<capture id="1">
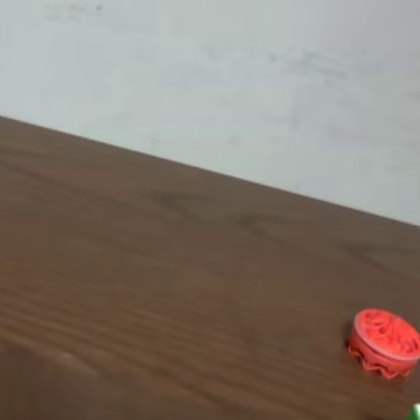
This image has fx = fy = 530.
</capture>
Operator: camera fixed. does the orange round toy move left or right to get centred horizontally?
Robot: left
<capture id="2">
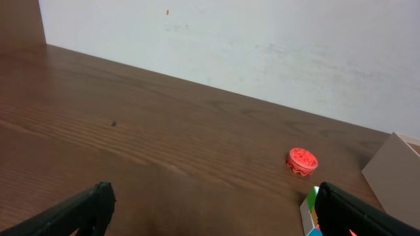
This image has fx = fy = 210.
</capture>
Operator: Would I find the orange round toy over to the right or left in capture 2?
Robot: right
